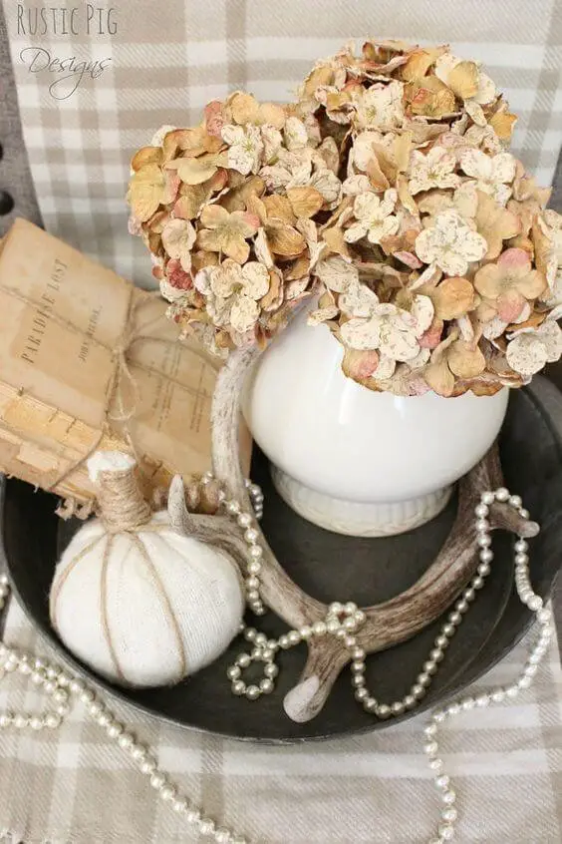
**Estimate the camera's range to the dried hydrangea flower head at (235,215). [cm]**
The camera is 62.7 centimeters from the dried hydrangea flower head at (235,215).

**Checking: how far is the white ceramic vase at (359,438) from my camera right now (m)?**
Maybe 0.709 meters.

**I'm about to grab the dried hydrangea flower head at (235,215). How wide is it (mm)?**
137 millimeters or so.

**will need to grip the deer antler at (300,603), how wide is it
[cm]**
About 21.0 centimeters across.

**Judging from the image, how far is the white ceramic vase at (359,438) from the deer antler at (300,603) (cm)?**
Close to 11.5 centimeters.

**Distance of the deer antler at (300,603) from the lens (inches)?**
Approximately 29.4 inches.

